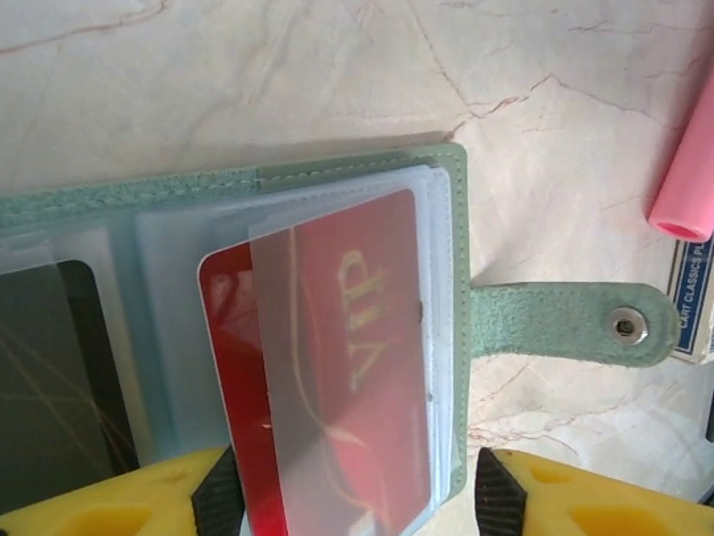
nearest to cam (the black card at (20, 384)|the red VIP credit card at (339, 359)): black card
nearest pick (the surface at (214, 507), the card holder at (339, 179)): surface at (214, 507)
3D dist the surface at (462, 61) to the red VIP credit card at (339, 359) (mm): 81
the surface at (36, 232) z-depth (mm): 81
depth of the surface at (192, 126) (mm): 95
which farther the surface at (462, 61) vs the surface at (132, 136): surface at (462, 61)
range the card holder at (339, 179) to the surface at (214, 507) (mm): 70
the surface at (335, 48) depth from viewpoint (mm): 110
